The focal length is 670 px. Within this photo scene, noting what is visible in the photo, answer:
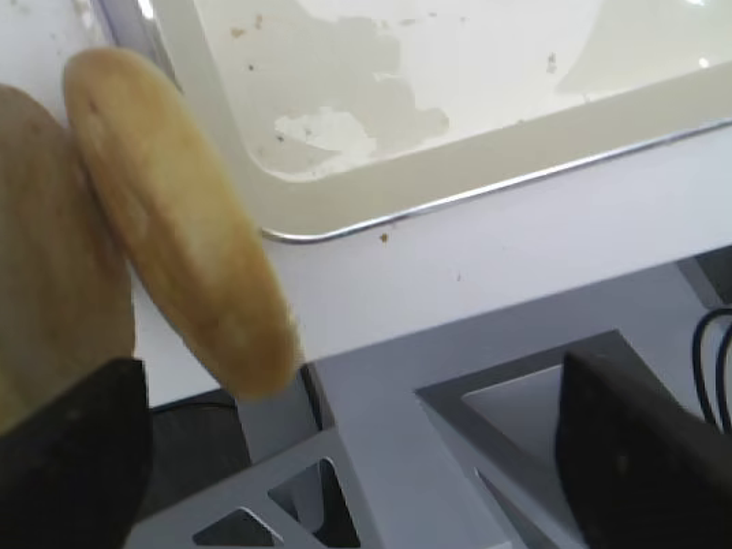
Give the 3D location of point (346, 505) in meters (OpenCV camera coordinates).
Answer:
(-0.013, 0.149, 0.440)

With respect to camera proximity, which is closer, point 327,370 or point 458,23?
point 458,23

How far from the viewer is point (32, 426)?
91 mm

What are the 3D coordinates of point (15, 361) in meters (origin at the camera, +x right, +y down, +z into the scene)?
(-0.068, 0.017, 0.129)

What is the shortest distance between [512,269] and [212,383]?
4.71 inches

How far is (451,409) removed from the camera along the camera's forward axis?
465 millimetres

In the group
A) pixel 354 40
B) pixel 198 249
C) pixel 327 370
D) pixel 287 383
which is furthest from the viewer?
pixel 327 370

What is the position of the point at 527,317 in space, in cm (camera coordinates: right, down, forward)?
(12.6, 3.3, 52.9)

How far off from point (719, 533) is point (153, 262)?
13.1 cm

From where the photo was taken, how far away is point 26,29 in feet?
0.609

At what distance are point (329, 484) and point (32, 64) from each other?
339mm

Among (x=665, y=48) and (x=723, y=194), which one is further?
(x=723, y=194)

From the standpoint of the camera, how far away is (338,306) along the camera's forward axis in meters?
0.245

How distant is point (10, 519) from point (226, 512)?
29.0 centimetres

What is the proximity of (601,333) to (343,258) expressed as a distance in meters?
0.326

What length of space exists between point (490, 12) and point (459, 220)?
7.0 centimetres

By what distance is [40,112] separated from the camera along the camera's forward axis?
0.569 feet

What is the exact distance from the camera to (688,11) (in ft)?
0.700

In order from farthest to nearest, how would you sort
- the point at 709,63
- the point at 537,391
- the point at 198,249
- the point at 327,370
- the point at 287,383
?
the point at 327,370 → the point at 537,391 → the point at 709,63 → the point at 287,383 → the point at 198,249

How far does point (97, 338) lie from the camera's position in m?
0.169

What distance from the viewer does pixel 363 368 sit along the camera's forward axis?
21.06 inches

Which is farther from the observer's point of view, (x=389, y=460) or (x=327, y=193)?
(x=389, y=460)

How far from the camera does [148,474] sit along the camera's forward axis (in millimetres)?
120
